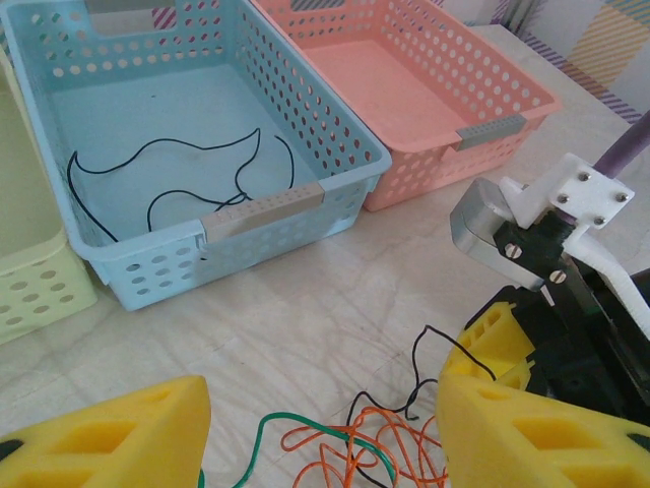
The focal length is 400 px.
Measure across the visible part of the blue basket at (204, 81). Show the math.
Physical size ≈ 21.1 cm
Edges: (46, 163), (316, 75)
Size in pixels = √((316 - 46)² + (163 - 75)²) = 284 px
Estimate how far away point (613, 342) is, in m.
0.154
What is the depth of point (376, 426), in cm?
25.5
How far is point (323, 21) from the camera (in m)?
0.495
